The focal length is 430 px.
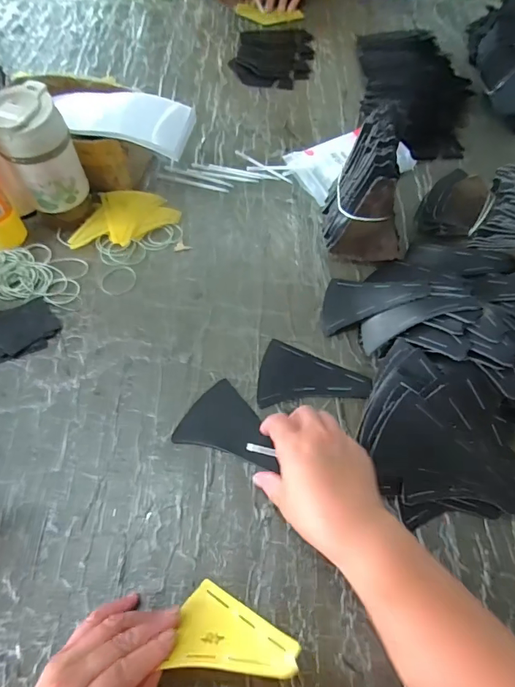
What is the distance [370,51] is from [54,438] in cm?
86.5

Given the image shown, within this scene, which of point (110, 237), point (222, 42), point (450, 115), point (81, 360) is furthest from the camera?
point (222, 42)

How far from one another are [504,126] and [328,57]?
34.3 cm

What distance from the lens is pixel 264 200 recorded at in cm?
63.1

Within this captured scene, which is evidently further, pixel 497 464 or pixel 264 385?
pixel 264 385

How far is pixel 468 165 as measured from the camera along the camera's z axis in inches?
25.94

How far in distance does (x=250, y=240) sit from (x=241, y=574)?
1.326 feet

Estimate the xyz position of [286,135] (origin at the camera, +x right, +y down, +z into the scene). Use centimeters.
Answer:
(4.6, -33.8, 70.6)

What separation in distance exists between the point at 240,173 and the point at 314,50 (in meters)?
0.366

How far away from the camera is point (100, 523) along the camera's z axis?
0.398m

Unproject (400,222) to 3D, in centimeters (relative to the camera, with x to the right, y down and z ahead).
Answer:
(20.0, -16.9, 60.8)

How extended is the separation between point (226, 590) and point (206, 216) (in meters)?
0.460

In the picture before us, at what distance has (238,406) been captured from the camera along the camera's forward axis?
1.517 feet

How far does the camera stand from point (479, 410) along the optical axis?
1.331 feet

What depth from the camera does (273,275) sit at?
1.836ft

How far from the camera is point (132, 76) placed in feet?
2.549

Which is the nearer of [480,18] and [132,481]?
[132,481]

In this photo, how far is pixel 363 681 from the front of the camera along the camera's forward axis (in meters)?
0.335

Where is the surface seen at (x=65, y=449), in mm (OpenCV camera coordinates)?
(-192, 106, 434)

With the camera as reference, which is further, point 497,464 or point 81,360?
point 81,360

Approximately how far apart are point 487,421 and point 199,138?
58.6 centimetres

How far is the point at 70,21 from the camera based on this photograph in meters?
0.860

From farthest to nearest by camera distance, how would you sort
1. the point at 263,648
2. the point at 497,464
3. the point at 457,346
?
the point at 457,346 > the point at 497,464 > the point at 263,648
